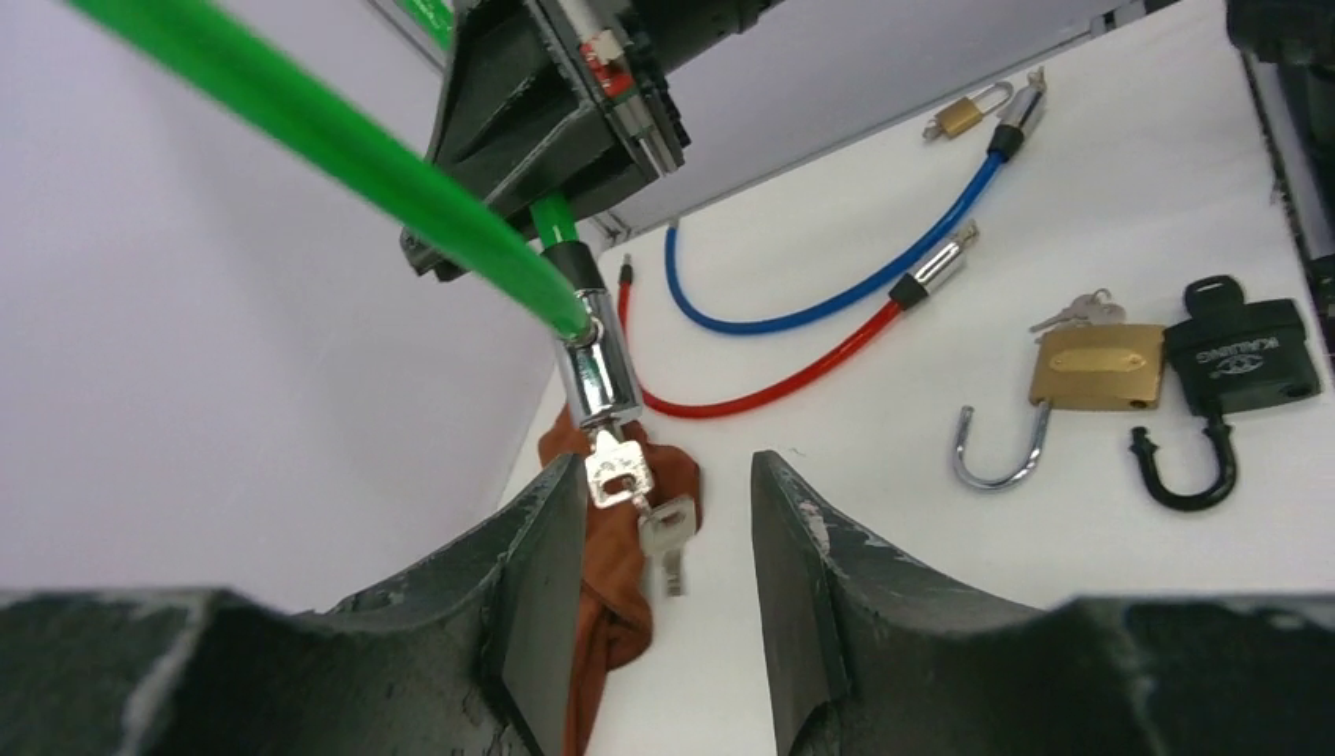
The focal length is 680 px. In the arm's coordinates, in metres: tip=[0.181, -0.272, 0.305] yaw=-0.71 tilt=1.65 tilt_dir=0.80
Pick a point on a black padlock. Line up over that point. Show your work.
Black padlock: pixel (1235, 350)
Going straight down, the gripper lands at: (669, 465)
Gap right in the image ≈ 0.144 m
Gap up in the image ≈ 0.158 m
Image right, in the arm's axes = (cos(yaw), sin(yaw)) = (cos(-0.71), sin(-0.71)) = (0.758, -0.652)
Image up, in the arm's axes = (-sin(yaw), cos(yaw)) = (0.652, 0.758)
Move = gap right × image right + gap up × image up = 0.144 × (0.758, -0.652) + 0.158 × (0.652, 0.758) = (0.212, 0.026) m
Goal = tip + move = (0.181, -0.272) + (0.212, 0.026) = (0.393, -0.246) m
Length of the move = √(0.212² + 0.026²) = 0.214 m
Lined up before the move (within 0.02 m)? 0.214 ≥ 0.02, so no
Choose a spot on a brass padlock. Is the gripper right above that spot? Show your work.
Brass padlock: pixel (1101, 361)
Going straight down, the gripper lands at: (669, 465)
Gap right in the image ≈ 0.091 m
Gap up in the image ≈ 0.192 m
Image right, in the arm's axes = (cos(yaw), sin(yaw)) = (cos(-0.71), sin(-0.71)) = (0.758, -0.652)
Image up, in the arm's axes = (-sin(yaw), cos(yaw)) = (0.652, 0.758)
Move = gap right × image right + gap up × image up = 0.091 × (0.758, -0.652) + 0.192 × (0.652, 0.758) = (0.194, 0.086) m
Goal = tip + move = (0.181, -0.272) + (0.194, 0.086) = (0.375, -0.186) m
Length of the move = √(0.194² + 0.086²) = 0.212 m
Lined up (within 0.02 m)? 0.212 ≥ 0.02, so no
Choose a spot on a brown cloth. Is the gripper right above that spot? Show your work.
Brown cloth: pixel (614, 633)
Going straight down, the gripper lands at: (669, 465)
Gap right in the image ≈ -0.291 m
Gap up in the image ≈ 0.143 m (as if seen from straight overhead; perspective puts the point's pixel below the landing spot)
Image right, in the arm's axes = (cos(yaw), sin(yaw)) = (cos(-0.71), sin(-0.71)) = (0.758, -0.652)
Image up, in the arm's axes = (-sin(yaw), cos(yaw)) = (0.652, 0.758)
Move = gap right × image right + gap up × image up = -0.291 × (0.758, -0.652) + 0.143 × (0.652, 0.758) = (-0.127, 0.298) m
Goal = tip + move = (0.181, -0.272) + (-0.127, 0.298) = (0.054, 0.026) m
Length of the move = √((-0.127)² + 0.298²) = 0.324 m
Lined up (within 0.02 m)? 0.324 ≥ 0.02, so no
